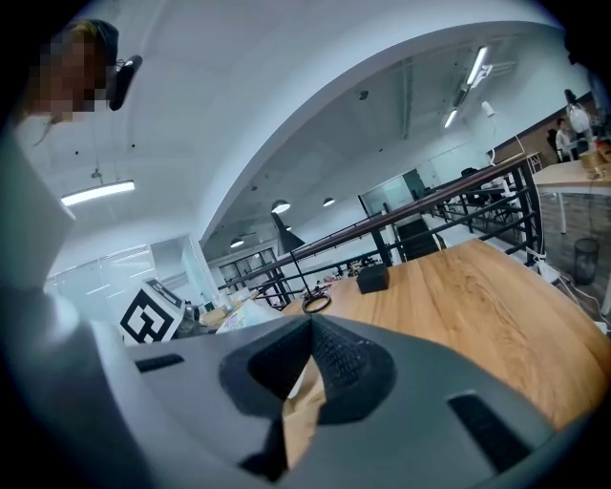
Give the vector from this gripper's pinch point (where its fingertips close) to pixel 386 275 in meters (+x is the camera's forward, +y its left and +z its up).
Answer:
(0.407, -0.306, -0.068)

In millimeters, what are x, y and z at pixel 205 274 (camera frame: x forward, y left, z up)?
(2687, 2208, -652)

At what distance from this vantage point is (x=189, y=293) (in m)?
2.682

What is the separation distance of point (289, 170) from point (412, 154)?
5140 millimetres

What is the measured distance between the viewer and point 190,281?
2.805m

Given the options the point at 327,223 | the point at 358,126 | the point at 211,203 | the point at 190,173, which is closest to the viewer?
the point at 211,203

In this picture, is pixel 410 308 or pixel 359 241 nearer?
pixel 410 308

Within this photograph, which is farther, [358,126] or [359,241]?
[359,241]

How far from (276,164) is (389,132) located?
4.117m

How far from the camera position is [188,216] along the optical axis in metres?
2.750

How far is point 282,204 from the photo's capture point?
11.302 ft

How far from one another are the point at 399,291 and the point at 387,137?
19.905ft

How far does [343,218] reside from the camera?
22.104ft

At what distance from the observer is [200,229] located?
107.38 inches

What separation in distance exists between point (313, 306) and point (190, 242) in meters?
3.328

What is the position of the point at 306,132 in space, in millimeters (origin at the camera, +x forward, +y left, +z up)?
(3083, 43, 2798)

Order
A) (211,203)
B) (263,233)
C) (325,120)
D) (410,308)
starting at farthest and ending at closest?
(263,233) > (325,120) > (211,203) > (410,308)

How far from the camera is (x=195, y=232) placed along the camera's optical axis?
280.0 centimetres

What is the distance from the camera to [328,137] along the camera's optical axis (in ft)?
11.514

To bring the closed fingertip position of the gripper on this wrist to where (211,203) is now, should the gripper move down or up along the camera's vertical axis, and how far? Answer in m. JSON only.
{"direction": "up", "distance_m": 0.743}

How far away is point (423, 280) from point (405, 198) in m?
7.170

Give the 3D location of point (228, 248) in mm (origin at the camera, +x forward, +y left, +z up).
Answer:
(5211, 3118, -178)

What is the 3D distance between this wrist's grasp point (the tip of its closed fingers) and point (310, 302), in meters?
0.644

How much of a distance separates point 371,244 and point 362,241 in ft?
1.630

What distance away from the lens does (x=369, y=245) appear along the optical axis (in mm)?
6422

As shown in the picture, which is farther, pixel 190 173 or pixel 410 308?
pixel 190 173

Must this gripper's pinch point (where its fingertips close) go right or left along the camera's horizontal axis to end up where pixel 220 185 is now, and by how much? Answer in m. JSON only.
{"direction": "left", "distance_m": 1.320}
